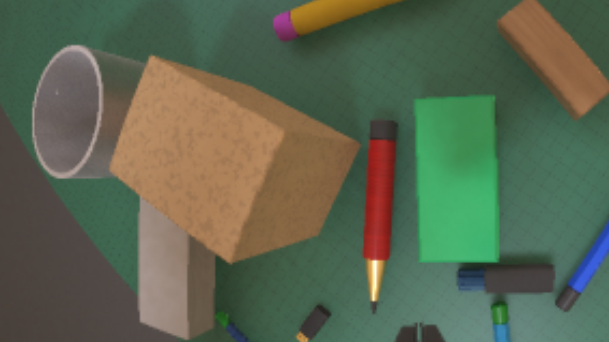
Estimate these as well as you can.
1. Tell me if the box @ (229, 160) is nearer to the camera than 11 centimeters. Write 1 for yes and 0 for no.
0
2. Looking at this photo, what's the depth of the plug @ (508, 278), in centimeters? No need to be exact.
Maybe 22 centimeters.
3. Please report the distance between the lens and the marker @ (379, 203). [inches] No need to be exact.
Somewhere near 10 inches.
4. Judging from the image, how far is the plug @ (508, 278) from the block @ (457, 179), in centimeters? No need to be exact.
They're about 6 centimeters apart.
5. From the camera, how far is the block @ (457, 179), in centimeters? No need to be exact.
I'd estimate 22 centimeters.
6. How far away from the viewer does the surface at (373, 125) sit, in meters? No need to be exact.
It's roughly 0.25 meters from the lens.
